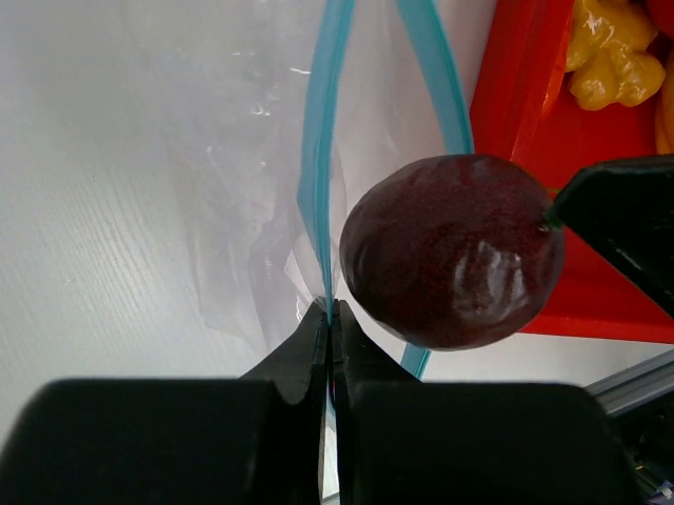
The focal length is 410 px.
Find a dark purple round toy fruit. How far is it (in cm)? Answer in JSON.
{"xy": [453, 253], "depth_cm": 9.9}
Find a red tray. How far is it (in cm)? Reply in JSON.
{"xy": [595, 302], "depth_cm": 29.7}
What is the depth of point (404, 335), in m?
0.117
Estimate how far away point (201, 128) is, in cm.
24.0
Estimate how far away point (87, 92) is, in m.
0.219
